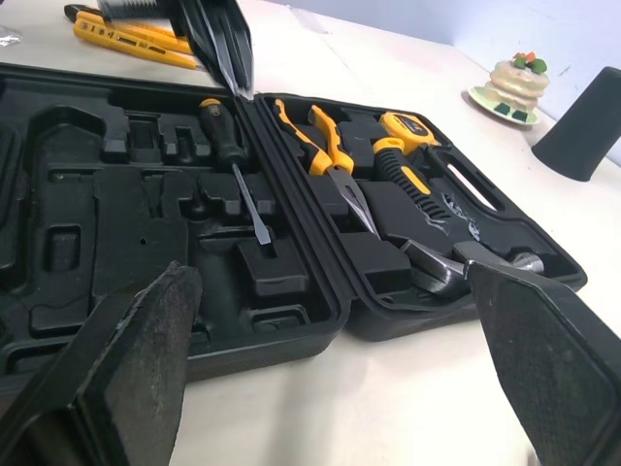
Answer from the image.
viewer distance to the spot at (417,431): 6.7 inches
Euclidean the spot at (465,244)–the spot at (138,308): 9.0 inches
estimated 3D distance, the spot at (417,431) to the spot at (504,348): 4.2 inches
